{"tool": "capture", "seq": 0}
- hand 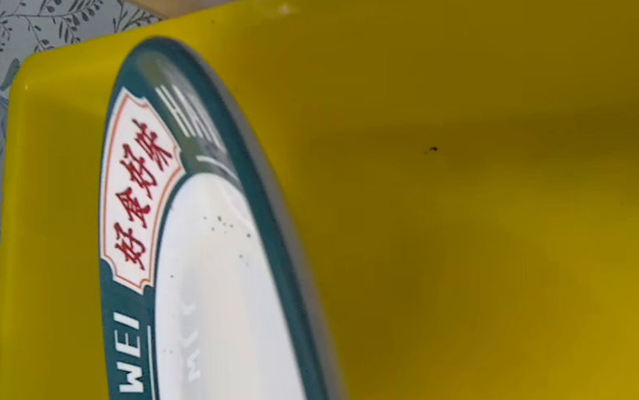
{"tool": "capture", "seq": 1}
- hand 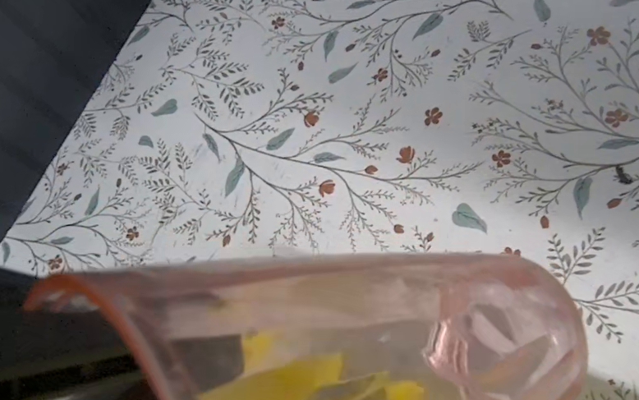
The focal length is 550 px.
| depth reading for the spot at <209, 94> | 60.4 centimeters |
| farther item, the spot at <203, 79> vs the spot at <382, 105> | the spot at <203, 79> |
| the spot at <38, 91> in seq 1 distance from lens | 69.5 centimeters |
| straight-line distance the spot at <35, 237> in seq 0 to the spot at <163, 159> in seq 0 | 12.3 centimeters |
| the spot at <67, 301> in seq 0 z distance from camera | 25.8 centimeters |
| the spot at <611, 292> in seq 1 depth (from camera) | 35.6 centimeters |
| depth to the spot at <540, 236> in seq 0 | 20.7 centimeters |
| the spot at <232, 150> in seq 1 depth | 55.8 centimeters |
